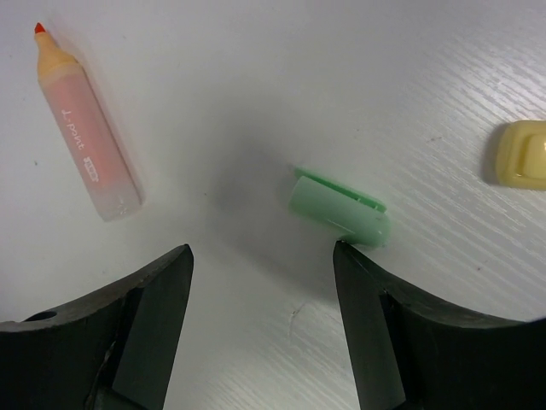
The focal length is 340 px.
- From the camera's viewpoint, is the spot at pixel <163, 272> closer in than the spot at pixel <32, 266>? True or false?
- True.
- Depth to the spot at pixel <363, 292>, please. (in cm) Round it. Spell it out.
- Ten centimetres.
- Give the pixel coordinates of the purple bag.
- Purple bag not visible.
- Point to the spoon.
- Not in view.
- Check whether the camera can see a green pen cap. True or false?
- True.
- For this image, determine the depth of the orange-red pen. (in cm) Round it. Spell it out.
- Sixteen centimetres.
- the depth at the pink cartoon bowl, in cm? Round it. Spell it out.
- Not visible.
